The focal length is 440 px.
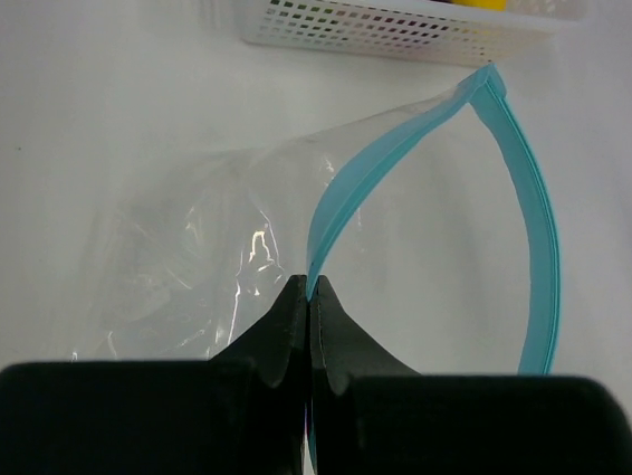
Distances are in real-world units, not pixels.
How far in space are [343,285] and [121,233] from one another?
17.1 centimetres

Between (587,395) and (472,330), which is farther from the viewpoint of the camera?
(472,330)

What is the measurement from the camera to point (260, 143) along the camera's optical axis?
36.2 centimetres

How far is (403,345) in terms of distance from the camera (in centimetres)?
35.1

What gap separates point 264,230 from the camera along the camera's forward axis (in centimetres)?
34.0

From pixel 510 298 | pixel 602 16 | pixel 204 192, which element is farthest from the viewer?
pixel 602 16

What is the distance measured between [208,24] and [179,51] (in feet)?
0.134

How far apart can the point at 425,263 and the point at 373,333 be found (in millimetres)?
80

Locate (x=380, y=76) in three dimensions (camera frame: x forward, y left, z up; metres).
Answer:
(0.421, -0.062, 0.156)

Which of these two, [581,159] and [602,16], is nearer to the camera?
[581,159]

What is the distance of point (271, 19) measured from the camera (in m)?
0.335

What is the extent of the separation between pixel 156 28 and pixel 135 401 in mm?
399

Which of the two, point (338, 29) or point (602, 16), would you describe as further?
point (602, 16)

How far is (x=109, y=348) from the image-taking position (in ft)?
0.938

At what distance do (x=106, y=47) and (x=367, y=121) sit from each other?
0.752 feet

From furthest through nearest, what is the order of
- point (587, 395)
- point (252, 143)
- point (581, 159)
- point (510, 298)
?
point (581, 159), point (510, 298), point (252, 143), point (587, 395)

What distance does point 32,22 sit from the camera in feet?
1.081

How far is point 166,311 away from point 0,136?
0.171m

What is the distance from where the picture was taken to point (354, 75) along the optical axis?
1.352 ft

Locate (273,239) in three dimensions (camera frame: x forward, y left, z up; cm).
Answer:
(33.9, 3.4, -0.2)

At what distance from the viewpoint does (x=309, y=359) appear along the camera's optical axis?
0.090m

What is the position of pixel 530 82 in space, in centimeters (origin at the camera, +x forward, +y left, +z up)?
(48.6, -24.0, 17.3)

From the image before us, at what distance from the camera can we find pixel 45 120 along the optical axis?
1.025ft
